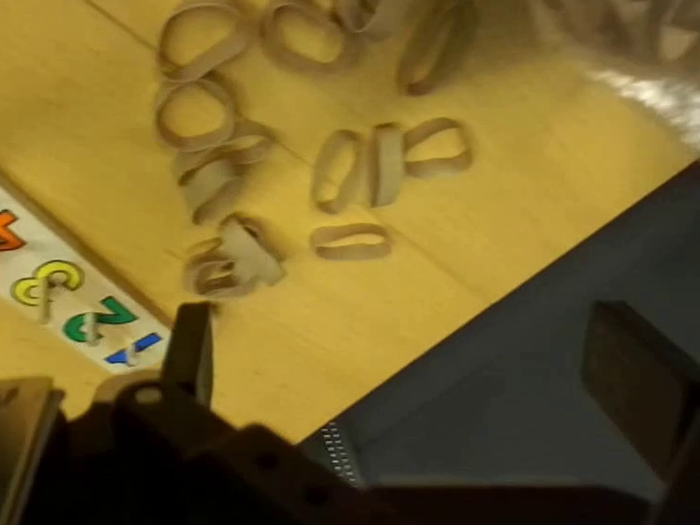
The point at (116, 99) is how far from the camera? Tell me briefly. About 31.9 cm.
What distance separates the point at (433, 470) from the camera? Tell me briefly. Roughly 57.2 cm.
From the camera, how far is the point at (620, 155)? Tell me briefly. About 46.0 cm.
